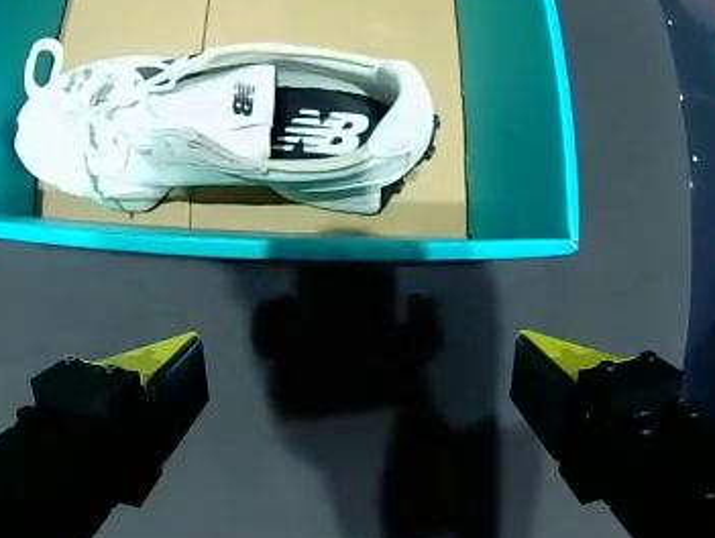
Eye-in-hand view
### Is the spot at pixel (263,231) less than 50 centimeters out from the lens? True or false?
True.

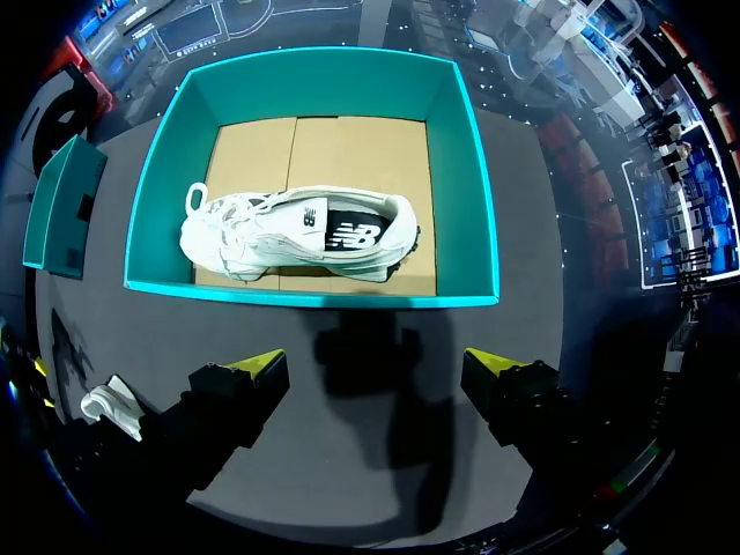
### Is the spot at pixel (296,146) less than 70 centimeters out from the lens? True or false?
True.

